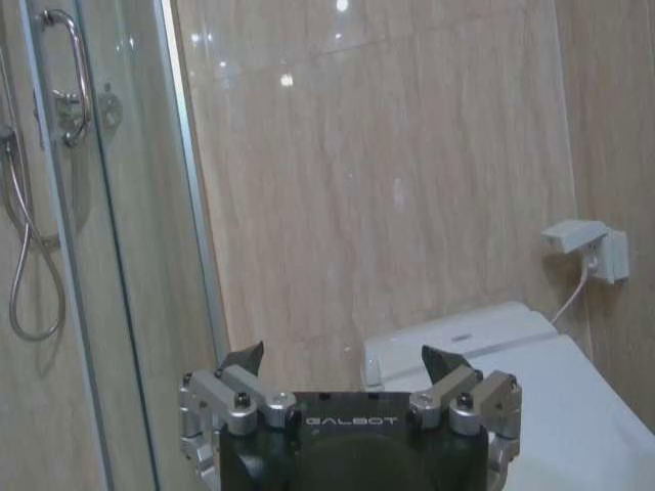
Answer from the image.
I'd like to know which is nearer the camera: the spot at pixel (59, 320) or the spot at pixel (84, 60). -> spot at pixel (84, 60)
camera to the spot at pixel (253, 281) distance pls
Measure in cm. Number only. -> 98.4
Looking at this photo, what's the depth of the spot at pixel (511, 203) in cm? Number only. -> 98.5
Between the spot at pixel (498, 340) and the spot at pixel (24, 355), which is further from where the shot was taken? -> spot at pixel (24, 355)
